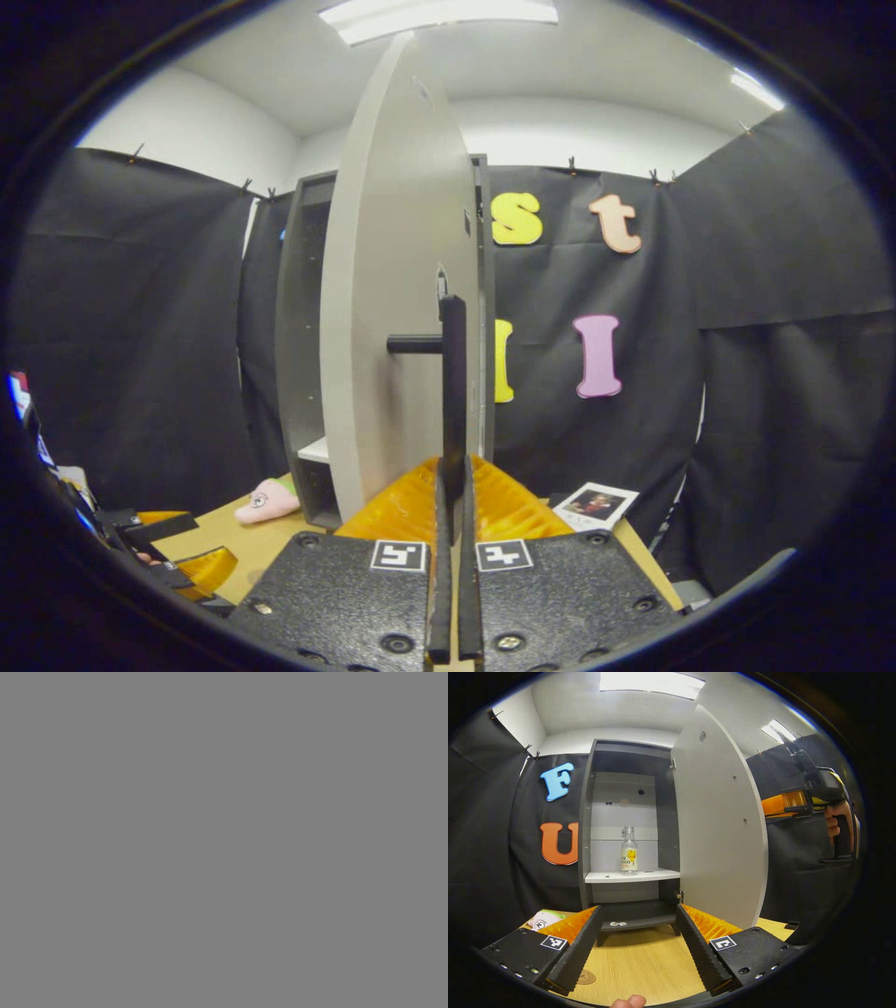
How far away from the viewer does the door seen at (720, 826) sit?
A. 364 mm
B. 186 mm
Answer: A
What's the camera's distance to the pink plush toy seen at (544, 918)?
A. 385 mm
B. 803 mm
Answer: A
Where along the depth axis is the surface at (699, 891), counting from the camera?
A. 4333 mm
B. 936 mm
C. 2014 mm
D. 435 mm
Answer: D
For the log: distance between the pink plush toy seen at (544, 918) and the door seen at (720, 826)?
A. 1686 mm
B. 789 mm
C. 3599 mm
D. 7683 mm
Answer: B
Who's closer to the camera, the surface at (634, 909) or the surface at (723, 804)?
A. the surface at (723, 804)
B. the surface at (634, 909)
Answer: A
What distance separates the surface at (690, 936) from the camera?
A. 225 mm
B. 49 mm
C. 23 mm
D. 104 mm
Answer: D
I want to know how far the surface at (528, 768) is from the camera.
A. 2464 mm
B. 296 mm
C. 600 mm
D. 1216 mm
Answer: C
